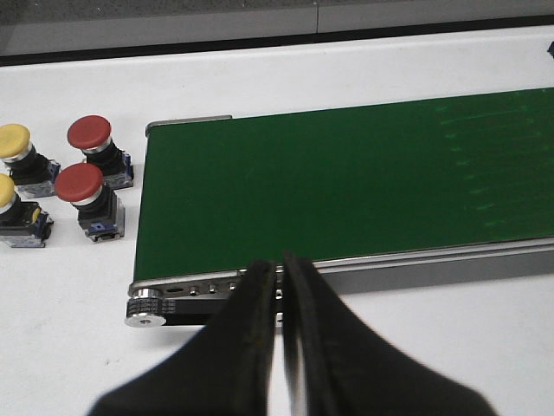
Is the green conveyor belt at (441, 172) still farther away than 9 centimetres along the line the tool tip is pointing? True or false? True
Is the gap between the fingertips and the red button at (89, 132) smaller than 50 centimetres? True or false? True
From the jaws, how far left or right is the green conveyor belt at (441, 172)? Right: 0.137 metres
